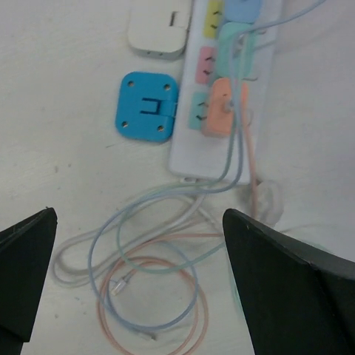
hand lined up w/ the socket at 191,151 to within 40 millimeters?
No.
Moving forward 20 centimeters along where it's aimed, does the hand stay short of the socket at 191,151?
No.
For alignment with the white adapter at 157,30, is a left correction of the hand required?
No.
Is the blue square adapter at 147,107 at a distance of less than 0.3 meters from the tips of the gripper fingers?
Yes.
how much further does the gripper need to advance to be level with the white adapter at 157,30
22 centimeters.
